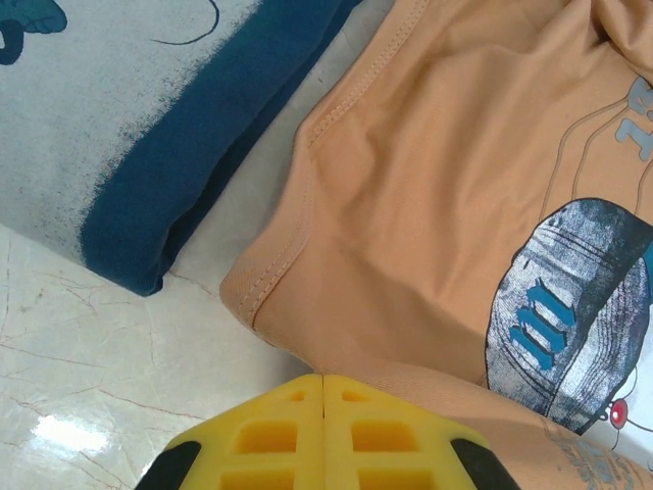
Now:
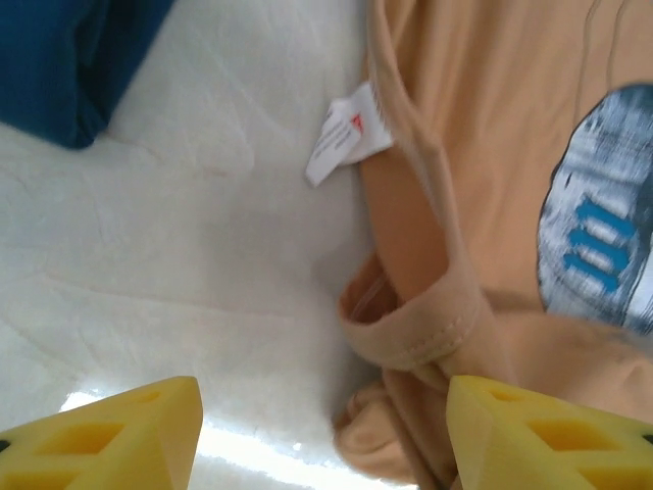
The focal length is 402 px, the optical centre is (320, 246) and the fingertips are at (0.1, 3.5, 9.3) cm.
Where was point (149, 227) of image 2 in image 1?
[194, 352]
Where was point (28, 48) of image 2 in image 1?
[136, 238]
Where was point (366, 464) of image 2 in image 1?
out of view
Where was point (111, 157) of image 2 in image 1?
[171, 292]
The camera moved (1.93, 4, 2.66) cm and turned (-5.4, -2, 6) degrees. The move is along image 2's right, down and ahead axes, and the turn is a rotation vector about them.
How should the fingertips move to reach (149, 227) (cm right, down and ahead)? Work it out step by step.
Match in image 1: (194, 352)
Lens distortion: small
With the camera's turn undone = (194, 352) rotated by (5.4, 2, -6) degrees = (221, 323)
Shift in y = 323 - 227 = 96 px
Pixels from centre = 323 - 246 = 77 px
Depth = (focal length · move down - pixels from centre · move ahead) / shift = (402 · 4 - 77 · 2.66) / 96 = (1608 - 204.82) / 96 = 1403.18 / 96 = 14.6 cm
Right of the camera = (x - centre x) · depth / focal length = (149 - 320) · 14.6 / 402 = -6.2 cm
Down from the camera = (y - centre y) · depth / focal length = (227 - 246) · 14.6 / 402 = -0.7 cm
Offset = (right, down, depth) - fingertips = (-6.2, -0.7, 14.6) - (0.1, 3.5, 9.3) = (-6.3, -4.2, 5.3) cm
Between the fingers? no
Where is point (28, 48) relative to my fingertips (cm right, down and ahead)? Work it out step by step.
Match in image 1: (136, 238)
Lens distortion: small
With the camera's turn undone = (136, 238) rotated by (5.4, 2, -6) degrees = (150, 219)
Shift in y = 219 - 48 = 171 px
Pixels from centre = 219 - 246 = -27 px
Depth = (focal length · move down - pixels from centre · move ahead) / shift = (402 · 4 - (-27) · 2.66) / 171 = (1608 - (-71.82)) / 171 = 1679.82 / 171 = 9.8 cm
Right of the camera = (x - centre x) · depth / focal length = (28 - 320) · 9.8 / 402 = -7.1 cm
Down from the camera = (y - centre y) · depth / focal length = (48 - 246) · 9.8 / 402 = -4.8 cm
Offset = (right, down, depth) - fingertips = (-7.1, -4.8, 9.8) - (0.1, 3.5, 9.3) = (-7.2, -8.3, 0.5) cm
Between the fingers? no
